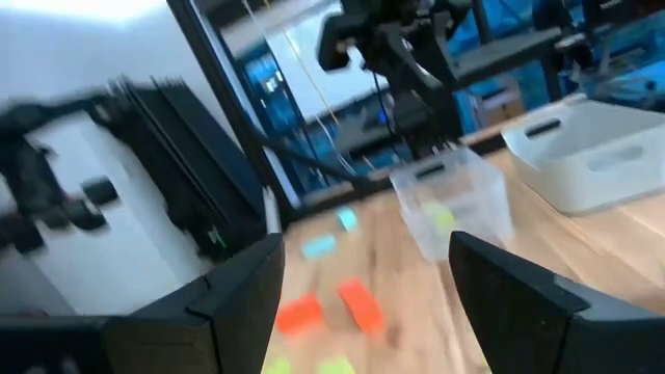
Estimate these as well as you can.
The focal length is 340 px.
In this image, the depth of point (302,314) is roughly 0.453 m.
The photo places point (510,45) at a depth of 1.117 m.
Between point (504,302) and point (561,164), the one closer to the camera is point (504,302).
In this image, the depth of point (325,192) is roughly 0.882 m.
Point (316,306) and point (603,75) differ in depth, and the closer of them is point (316,306).
The vector from point (561,164) to point (302,314) has a length of 0.375 m.
The direct distance between point (325,192) and point (504,302) works out to 0.808 m.
